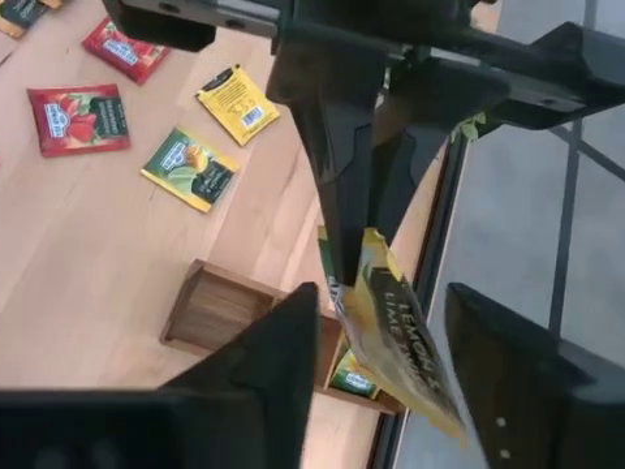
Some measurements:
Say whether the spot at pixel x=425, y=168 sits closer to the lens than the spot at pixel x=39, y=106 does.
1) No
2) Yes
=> 2
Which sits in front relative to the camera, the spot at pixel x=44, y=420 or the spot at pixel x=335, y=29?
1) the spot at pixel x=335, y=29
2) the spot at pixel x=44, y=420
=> 2
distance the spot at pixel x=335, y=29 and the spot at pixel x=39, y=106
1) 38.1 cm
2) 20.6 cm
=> 1
